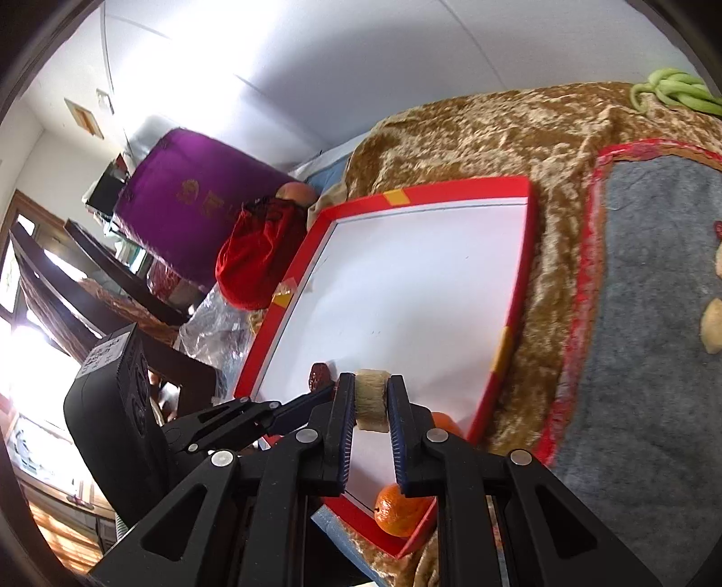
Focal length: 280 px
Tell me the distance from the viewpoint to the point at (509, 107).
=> ~21.6 centimetres
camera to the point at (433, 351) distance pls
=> ~18.5 centimetres
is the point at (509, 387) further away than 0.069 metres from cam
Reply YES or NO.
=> YES
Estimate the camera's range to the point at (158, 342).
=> ~36.4 centimetres
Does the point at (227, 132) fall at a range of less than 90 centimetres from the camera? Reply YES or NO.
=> YES
